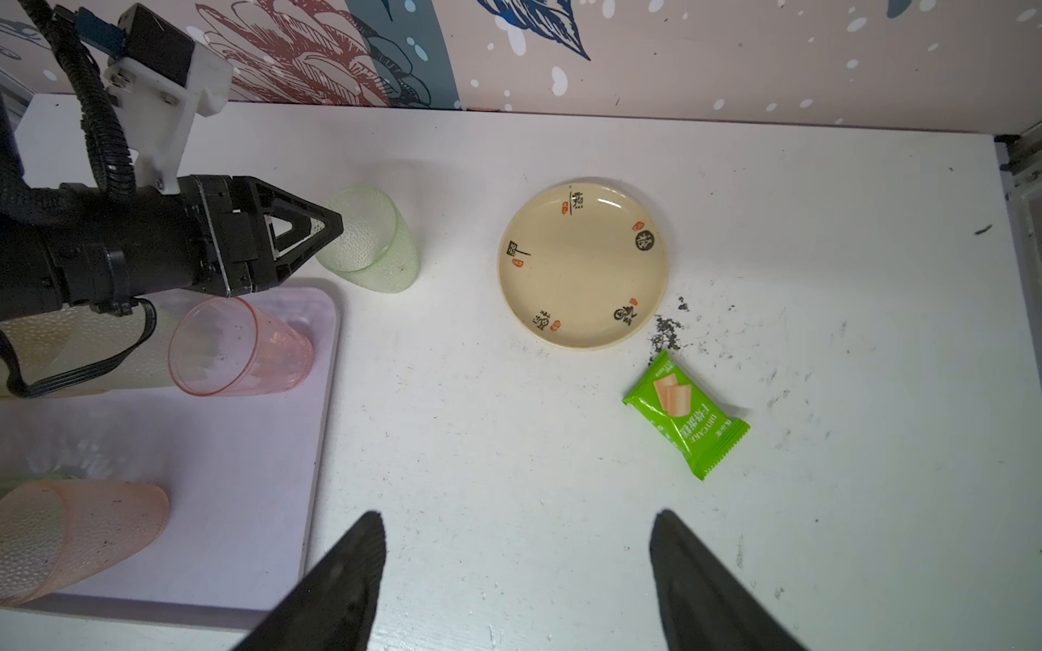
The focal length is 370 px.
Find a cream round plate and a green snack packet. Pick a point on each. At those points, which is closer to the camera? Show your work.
Cream round plate: pixel (584, 263), depth ≈ 34.3 cm
Green snack packet: pixel (667, 399), depth ≈ 29.1 cm
Comparison: 29.1 < 34.3
Closer: green snack packet
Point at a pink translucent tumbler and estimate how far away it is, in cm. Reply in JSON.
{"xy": [269, 353], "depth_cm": 28.4}
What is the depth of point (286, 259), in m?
0.256
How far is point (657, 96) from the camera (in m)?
0.373
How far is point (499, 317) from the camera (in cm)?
34.2
